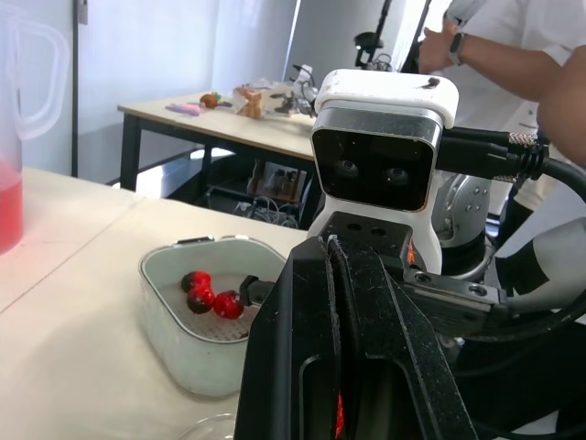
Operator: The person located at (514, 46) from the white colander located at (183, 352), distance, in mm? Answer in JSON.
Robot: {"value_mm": 855}
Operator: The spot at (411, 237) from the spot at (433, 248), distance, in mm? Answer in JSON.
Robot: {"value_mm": 18}
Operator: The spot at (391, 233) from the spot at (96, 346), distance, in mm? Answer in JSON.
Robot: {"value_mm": 309}
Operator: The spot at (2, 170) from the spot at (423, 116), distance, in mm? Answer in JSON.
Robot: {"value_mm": 470}
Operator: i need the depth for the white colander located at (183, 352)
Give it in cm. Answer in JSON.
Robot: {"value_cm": 28.2}
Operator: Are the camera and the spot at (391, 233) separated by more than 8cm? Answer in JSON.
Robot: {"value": true}
